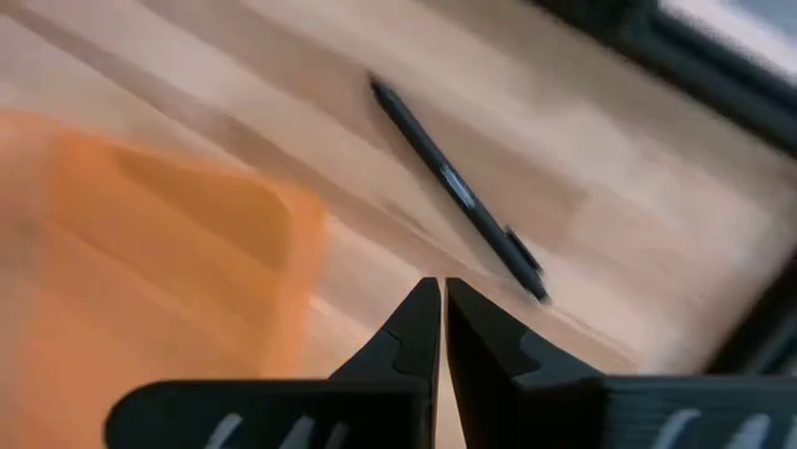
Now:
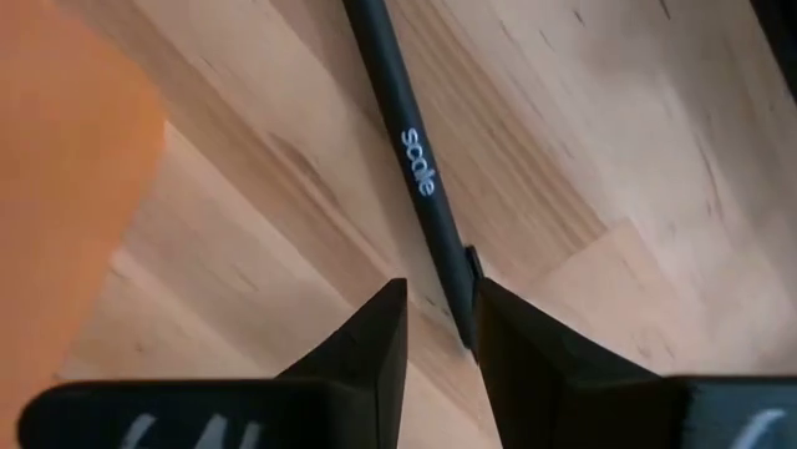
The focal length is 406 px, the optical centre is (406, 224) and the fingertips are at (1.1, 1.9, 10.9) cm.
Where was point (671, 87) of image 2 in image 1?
[585, 101]
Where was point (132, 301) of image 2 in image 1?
[324, 326]
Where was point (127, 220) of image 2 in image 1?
[315, 276]
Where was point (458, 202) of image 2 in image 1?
[491, 206]
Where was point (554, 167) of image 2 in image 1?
[536, 167]
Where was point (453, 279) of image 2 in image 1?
[507, 255]
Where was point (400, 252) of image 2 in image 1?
[470, 249]
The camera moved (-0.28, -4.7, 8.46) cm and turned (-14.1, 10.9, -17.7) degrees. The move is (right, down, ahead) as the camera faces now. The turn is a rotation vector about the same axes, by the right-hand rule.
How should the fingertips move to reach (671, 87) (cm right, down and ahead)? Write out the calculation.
In image 1: (585, 101)
Lens distortion: small
Corrected for the turn = (585, 101) rotated by (14.1, -10.9, 17.7) degrees = (555, 49)
Parallax in x = 555 - 671 = -116 px
Pixels from centre = 555 - 406 = 149 px
Depth = (focal length × move right - pixels from centre × move ahead) / parallax = (406 × (-0.28) - 149 × 8.46) / (-116) = (-113.68 - 1260.54) / (-116) = -1374.22 / (-116) = 11.8 cm
Right of the camera = (x - centre x) × depth / focal length = (671 - 406) × 11.8 / 406 = 7.7 cm
Down from the camera = (y - centre y) × depth / focal length = (87 - 224) × 11.8 / 406 = -4.0 cm
Offset = (right, down, depth) - fingertips = (7.7, -4.0, 11.8) - (1.1, 1.9, 10.9) = (6.6, -5.9, 0.9) cm
Between the fingers? no
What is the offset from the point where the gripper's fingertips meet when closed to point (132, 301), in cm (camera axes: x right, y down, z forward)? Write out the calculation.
In image 1: (324, 326)
Lens distortion: small
Corrected for the turn = (324, 326) rotated by (14.1, -10.9, 17.7) degrees = (230, 186)
Parallax in y = 186 - 301 = -115 px
Pixels from centre = 186 - 224 = -38 px
Depth = (focal length × move down - pixels from centre × move ahead) / parallax = (406 × (-4.7) - (-38) × 8.46) / (-115) = (-1908.2 - (-321.48)) / (-115) = -1586.72 / (-115) = 13.8 cm
Right of the camera = (x - centre x) × depth / focal length = (132 - 406) × 13.8 / 406 = -9.3 cm
Down from the camera = (y - centre y) × depth / focal length = (301 - 224) × 13.8 / 406 = 2.6 cm
Offset = (right, down, depth) - fingertips = (-9.3, 2.6, 13.8) - (1.1, 1.9, 10.9) = (-10.4, 0.7, 2.9) cm
Between the fingers? no
